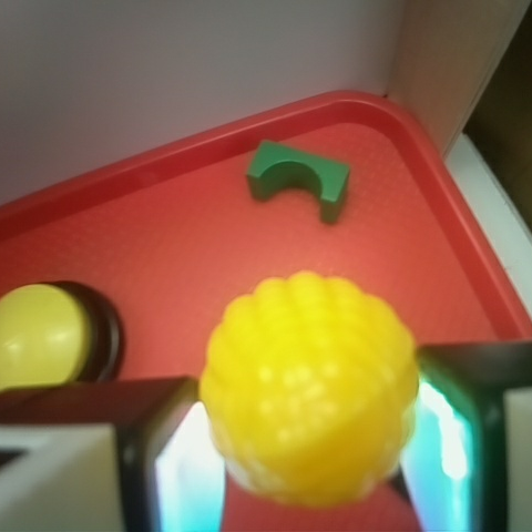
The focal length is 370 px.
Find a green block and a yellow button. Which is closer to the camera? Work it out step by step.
Green block: pixel (280, 166), depth ~ 23.2 cm
Yellow button: pixel (32, 343), depth ~ 18.9 cm
Comparison: 18.9 < 23.2
Closer to the camera: yellow button
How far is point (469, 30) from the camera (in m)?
0.175
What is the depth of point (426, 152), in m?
0.245
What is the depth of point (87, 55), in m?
0.182
